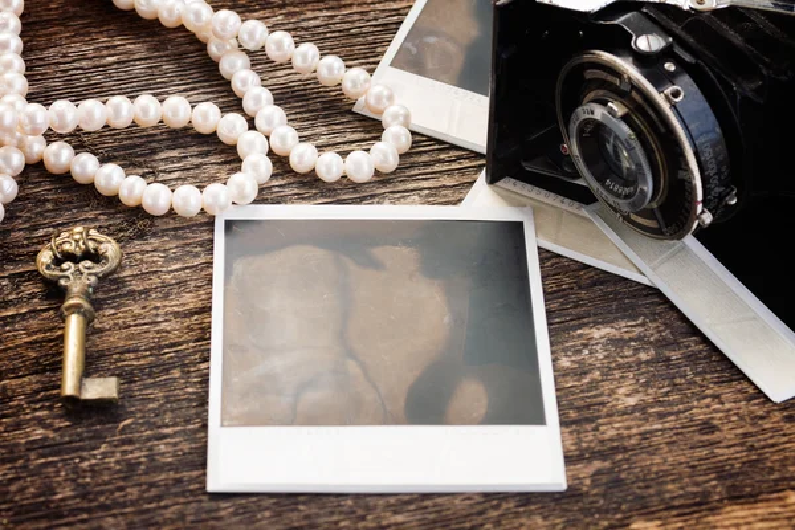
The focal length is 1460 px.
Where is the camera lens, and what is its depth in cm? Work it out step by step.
Location: (610, 157)
Edge pixels: (581, 106), (640, 208)
Apparent size = sqrt((640 - 581)^2 + (208 - 106)^2) = 118 px
Physical size ≈ 3.1 cm
Distance from the camera = focal length * physical size / apparent size = 1460 * 3.1 / 118 = 38.4 cm
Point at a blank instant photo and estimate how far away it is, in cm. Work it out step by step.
Location: (380, 351)
Edge pixels: (213, 335), (550, 370)
Apparent size = sqrt((550 - 213)^2 + (370 - 335)^2) = 339 px
Physical size ≈ 9.0 cm
Distance from the camera = focal length * physical size / apparent size = 1460 * 9.0 / 339 = 38.8 cm
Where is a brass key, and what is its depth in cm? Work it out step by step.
Location: (77, 309)
Edge pixels: (76, 227), (85, 400)
Apparent size = sqrt((85 - 76)^2 + (400 - 227)^2) = 173 px
Physical size ≈ 4.7 cm
Distance from the camera = focal length * physical size / apparent size = 1460 * 4.7 / 173 = 39.7 cm
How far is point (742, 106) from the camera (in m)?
0.363
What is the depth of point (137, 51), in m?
0.444
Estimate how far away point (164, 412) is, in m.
0.379
